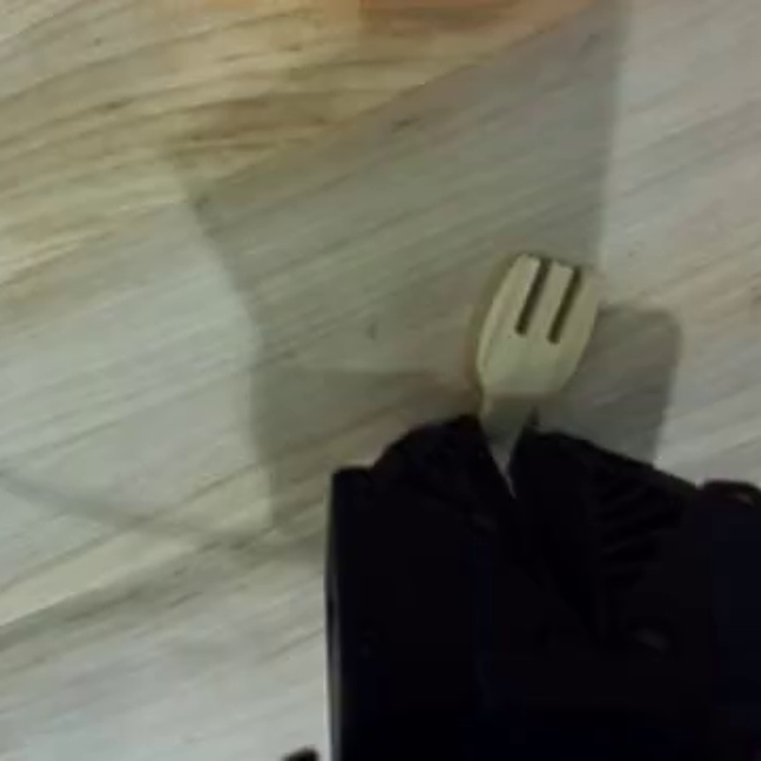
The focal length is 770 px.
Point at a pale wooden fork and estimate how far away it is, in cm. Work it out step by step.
Position in the image: (535, 328)
Endpoints: (496, 436), (560, 260)
Size in the image = √((560 - 496)² + (436 - 260)²) = 187 px
Actual size ≈ 5.0 cm
Depth = focal length · actual size / size in the image = 770 · 5.0 / 187 = 20.6 cm
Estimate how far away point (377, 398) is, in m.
0.204
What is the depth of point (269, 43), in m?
0.167
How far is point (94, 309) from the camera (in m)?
0.192
